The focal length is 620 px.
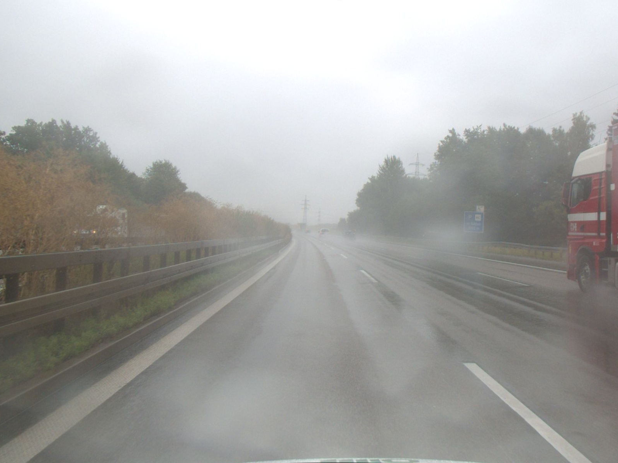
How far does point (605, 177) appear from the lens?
1536 centimetres

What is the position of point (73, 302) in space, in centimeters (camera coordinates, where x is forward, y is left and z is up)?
(773, 286, -82)

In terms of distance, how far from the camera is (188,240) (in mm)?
19721

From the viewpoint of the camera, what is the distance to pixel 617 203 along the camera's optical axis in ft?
48.2

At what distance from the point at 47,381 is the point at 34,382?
116 mm

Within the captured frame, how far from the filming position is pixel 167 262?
1673cm

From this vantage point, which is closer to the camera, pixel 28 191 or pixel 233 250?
pixel 28 191

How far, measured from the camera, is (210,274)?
17929 mm

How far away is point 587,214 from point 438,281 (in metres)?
47.6

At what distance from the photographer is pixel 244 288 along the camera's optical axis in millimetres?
16506

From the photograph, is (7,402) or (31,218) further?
(31,218)

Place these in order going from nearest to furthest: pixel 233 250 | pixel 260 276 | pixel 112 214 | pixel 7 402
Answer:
pixel 7 402 → pixel 112 214 → pixel 260 276 → pixel 233 250

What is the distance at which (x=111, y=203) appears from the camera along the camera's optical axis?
458 inches

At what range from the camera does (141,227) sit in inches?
609

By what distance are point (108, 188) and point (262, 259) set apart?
18015mm

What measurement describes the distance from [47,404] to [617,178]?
13607 mm

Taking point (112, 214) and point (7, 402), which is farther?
point (112, 214)

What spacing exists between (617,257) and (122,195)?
11279mm

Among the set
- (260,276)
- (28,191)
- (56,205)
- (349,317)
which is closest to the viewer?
(28,191)

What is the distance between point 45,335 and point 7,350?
1.34 m

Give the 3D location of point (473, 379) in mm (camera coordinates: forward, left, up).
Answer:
(6436, -1715, -1472)

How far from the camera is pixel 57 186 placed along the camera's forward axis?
32.7 feet

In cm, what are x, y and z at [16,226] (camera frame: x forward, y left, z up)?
(792, 363, 6)
